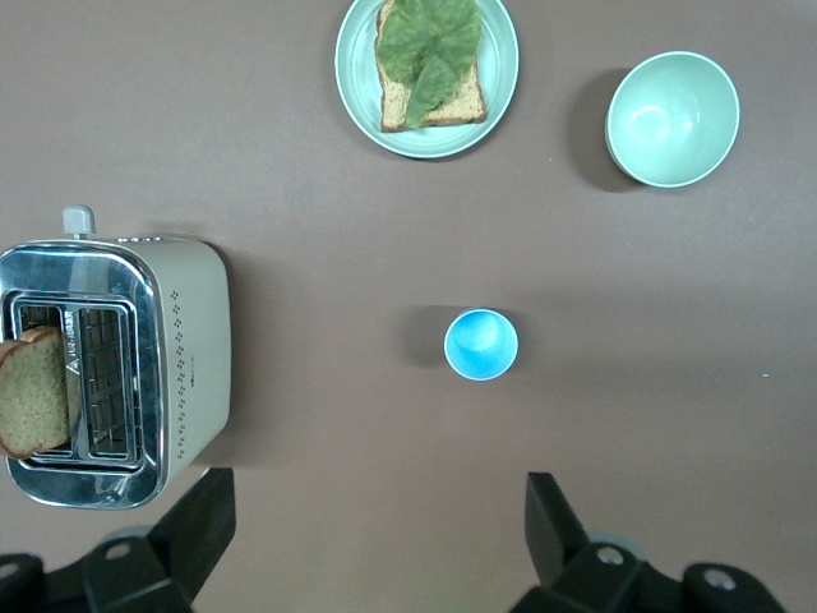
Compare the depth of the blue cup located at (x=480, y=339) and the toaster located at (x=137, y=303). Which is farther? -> the blue cup
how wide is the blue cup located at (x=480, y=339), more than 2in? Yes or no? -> yes
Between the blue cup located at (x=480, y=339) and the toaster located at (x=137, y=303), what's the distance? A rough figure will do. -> 0.37m
